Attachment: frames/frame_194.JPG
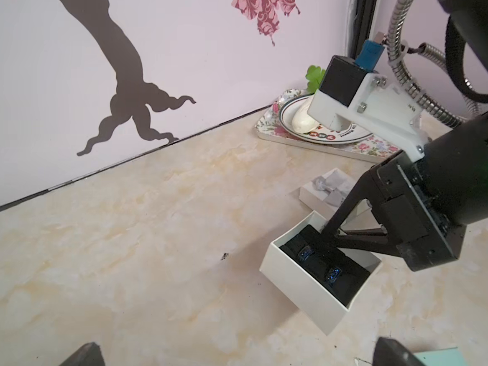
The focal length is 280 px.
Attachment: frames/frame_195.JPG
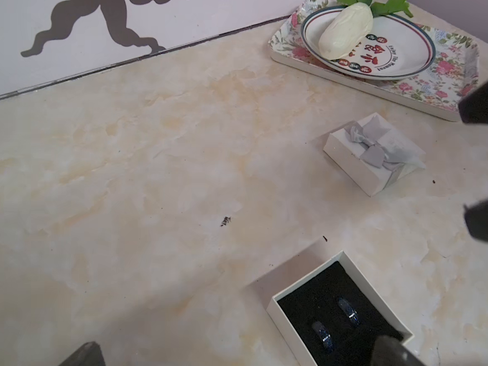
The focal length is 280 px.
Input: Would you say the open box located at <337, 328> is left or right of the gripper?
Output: Right
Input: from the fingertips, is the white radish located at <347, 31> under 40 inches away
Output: Yep
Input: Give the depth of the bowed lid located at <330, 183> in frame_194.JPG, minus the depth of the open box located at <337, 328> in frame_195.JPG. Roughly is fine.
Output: 8 inches
